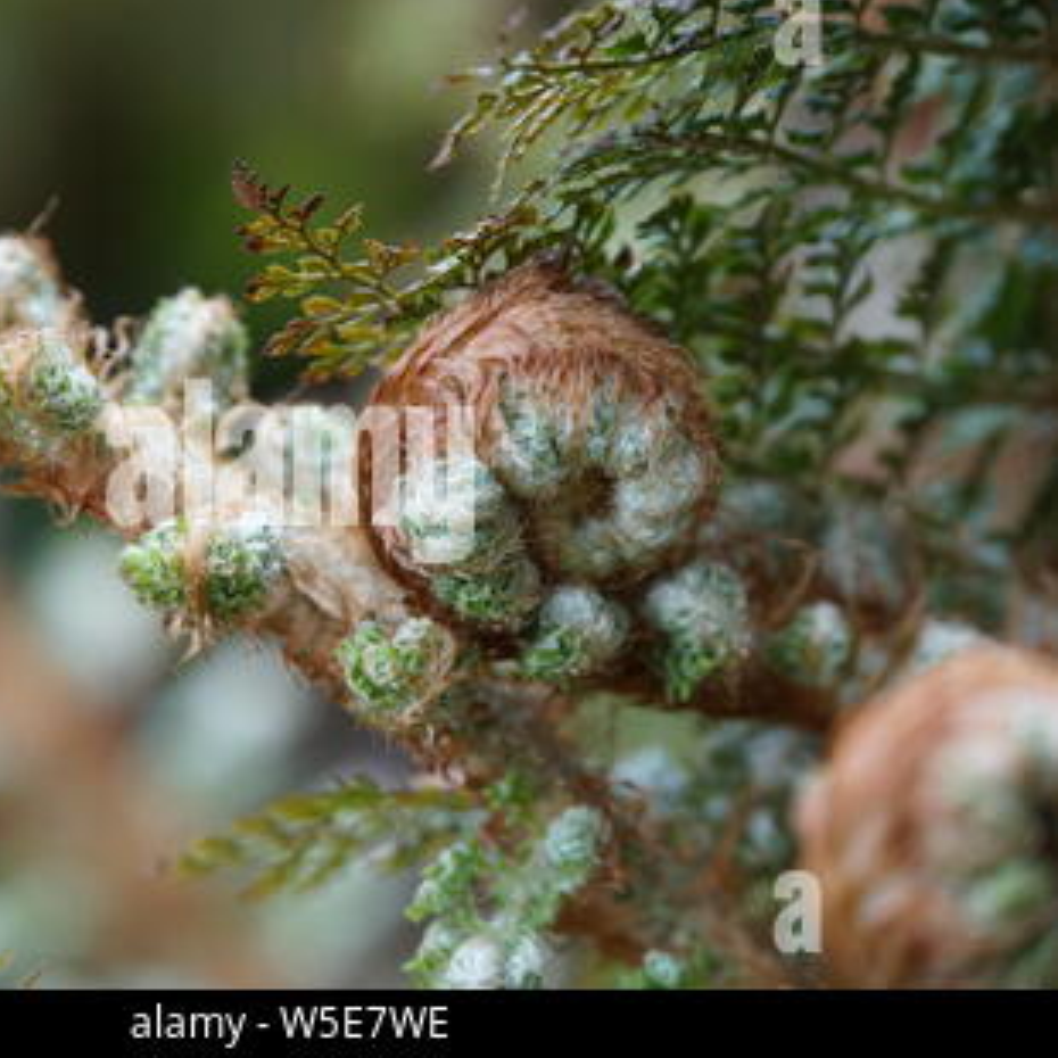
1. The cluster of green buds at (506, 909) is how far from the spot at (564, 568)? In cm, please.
2.9 cm
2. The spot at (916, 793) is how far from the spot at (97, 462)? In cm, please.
7.0 cm
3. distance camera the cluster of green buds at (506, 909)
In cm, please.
22.0 cm
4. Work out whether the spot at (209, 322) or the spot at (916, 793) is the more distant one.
The spot at (209, 322)
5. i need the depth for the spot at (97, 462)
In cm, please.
21.9 cm
